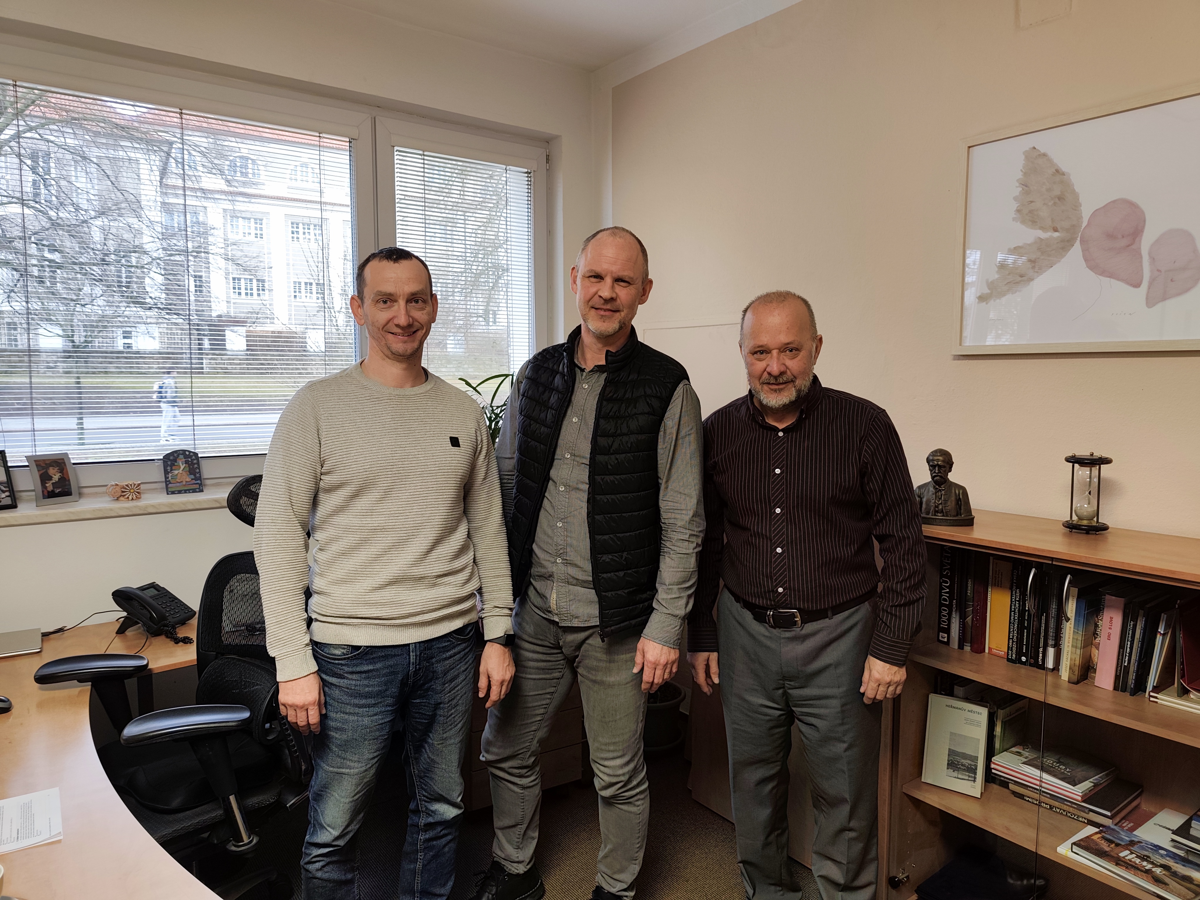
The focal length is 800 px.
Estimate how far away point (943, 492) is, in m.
2.133
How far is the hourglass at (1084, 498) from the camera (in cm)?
203.8
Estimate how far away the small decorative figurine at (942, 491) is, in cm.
218.6
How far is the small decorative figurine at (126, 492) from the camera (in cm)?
277.8
